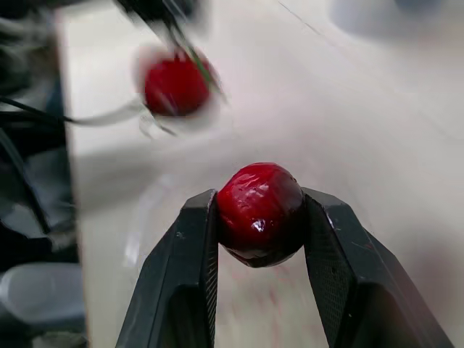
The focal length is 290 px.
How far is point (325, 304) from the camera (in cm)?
7.1
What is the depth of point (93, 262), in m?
0.27
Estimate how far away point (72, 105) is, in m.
0.40
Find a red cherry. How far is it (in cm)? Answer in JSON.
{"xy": [262, 201], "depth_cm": 8.0}
